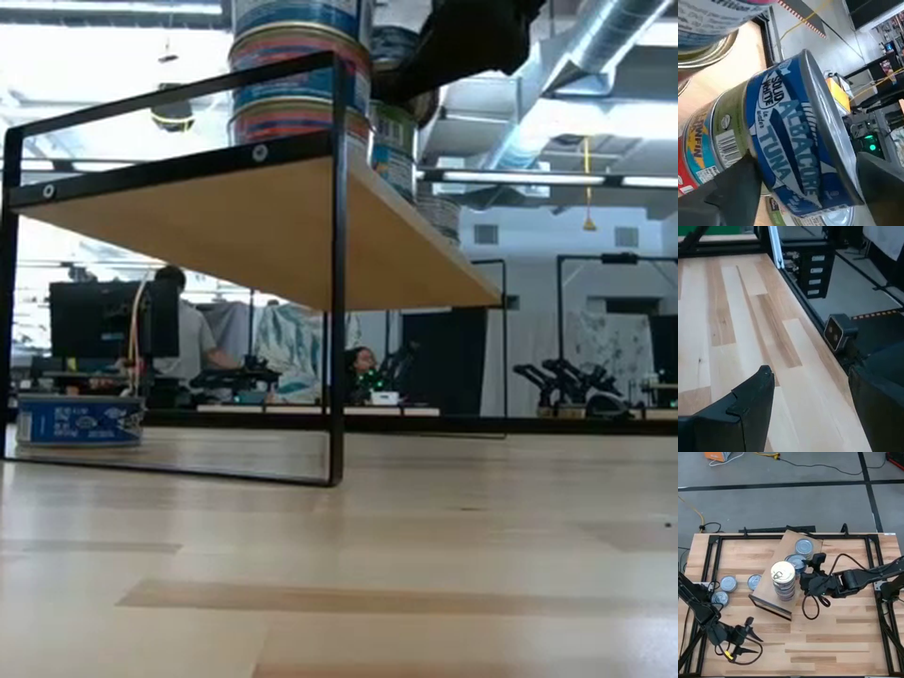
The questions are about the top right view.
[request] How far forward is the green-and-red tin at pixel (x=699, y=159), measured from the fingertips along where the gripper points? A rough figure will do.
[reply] Roughly 3 cm.
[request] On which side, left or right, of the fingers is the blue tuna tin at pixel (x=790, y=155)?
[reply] Left.
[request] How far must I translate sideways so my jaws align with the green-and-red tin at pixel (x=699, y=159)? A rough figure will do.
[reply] Left 7 cm.
